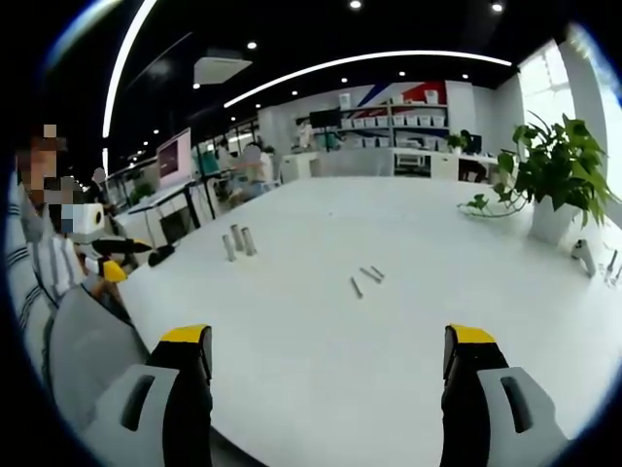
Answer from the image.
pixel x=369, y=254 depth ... 40.4 cm
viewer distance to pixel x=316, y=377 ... 18.9 cm
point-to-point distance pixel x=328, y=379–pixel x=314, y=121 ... 424.7 cm
